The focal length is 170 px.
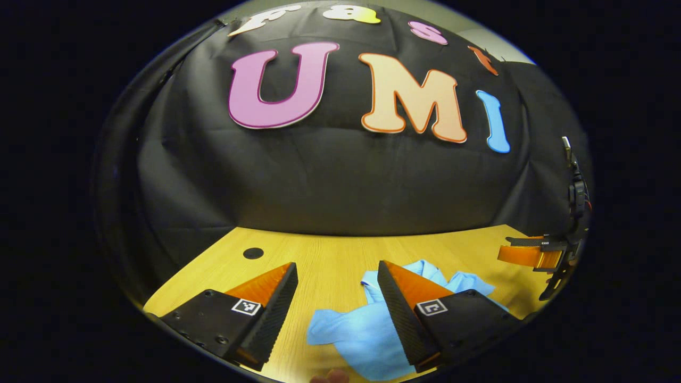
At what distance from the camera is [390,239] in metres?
0.44

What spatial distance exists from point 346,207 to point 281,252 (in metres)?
0.20

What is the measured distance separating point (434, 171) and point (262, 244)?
50.3cm

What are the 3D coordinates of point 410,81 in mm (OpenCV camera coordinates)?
(201, -372, 347)

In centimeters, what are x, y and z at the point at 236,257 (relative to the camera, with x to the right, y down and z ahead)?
(-23.7, 15.9, 31.3)

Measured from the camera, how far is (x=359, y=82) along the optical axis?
1.144ft

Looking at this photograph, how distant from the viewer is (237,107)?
0.34m

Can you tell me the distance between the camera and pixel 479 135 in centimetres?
38.1

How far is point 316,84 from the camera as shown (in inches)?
13.54

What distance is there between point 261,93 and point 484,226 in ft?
2.89

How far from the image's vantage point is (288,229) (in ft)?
1.47

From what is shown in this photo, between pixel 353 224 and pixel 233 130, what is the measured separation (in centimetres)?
43.9

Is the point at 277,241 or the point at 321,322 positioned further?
the point at 277,241

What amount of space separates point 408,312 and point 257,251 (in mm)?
374

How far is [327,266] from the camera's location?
320 millimetres

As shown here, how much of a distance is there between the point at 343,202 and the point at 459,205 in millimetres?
367

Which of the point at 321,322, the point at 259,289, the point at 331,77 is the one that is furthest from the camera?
the point at 331,77

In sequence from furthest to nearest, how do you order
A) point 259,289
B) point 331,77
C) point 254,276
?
point 331,77 → point 254,276 → point 259,289

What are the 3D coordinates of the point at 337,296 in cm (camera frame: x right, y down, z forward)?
(-0.5, 18.9, 23.7)

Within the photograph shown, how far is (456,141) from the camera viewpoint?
1.261 ft

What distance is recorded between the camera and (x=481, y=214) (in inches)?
17.88

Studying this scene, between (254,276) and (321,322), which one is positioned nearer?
(321,322)
